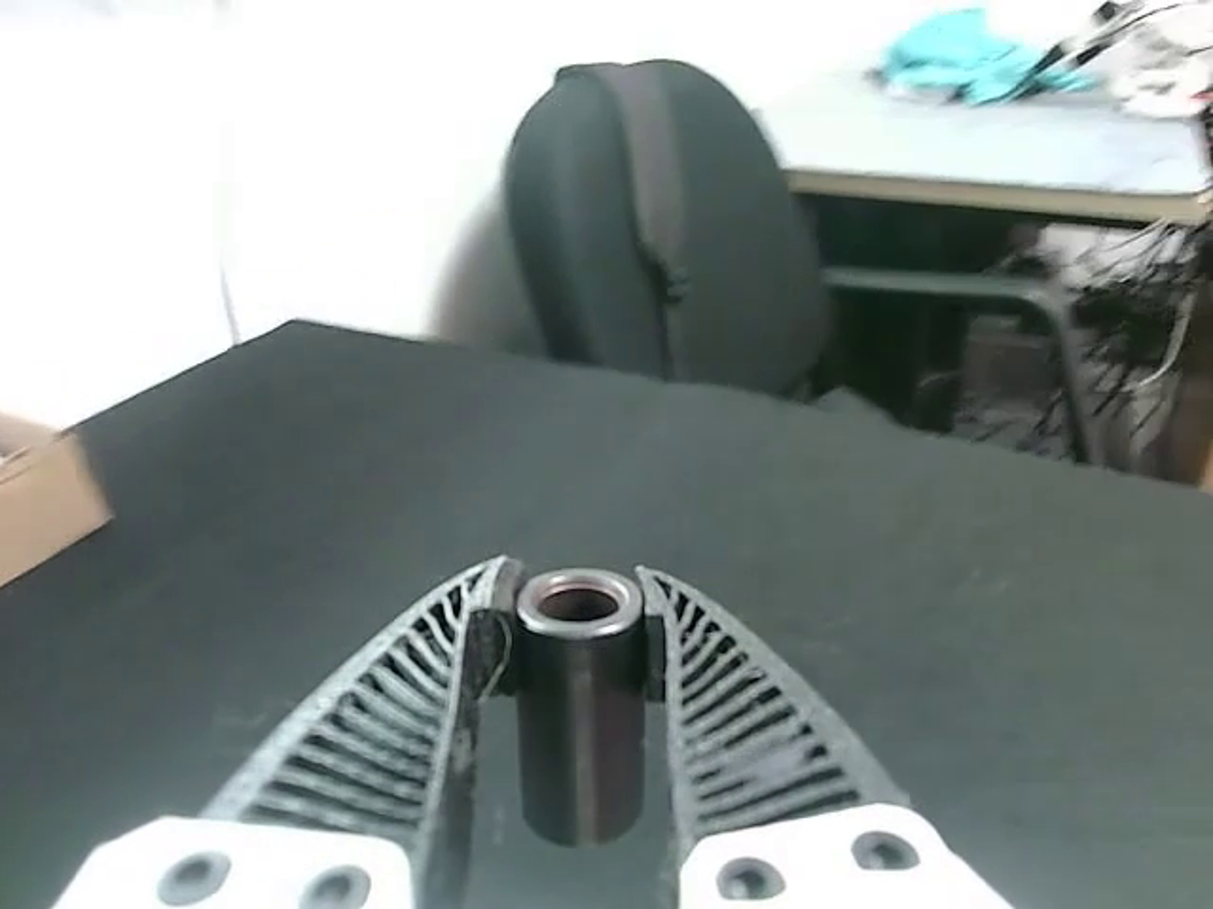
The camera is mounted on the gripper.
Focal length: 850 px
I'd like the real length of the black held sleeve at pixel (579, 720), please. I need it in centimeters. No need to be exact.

4 centimeters

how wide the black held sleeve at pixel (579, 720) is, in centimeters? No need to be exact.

2 centimeters

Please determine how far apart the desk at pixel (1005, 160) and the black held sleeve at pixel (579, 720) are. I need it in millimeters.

1073 millimeters

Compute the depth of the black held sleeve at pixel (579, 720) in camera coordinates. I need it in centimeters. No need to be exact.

12 centimeters

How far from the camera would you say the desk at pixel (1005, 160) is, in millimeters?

1013 millimeters

